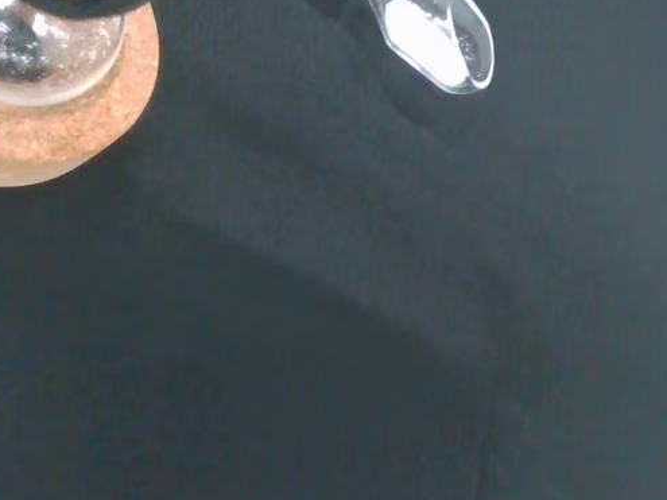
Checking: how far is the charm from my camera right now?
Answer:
Not in this picture.
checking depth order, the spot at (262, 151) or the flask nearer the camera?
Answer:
The flask.
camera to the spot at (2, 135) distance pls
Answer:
20.3cm.
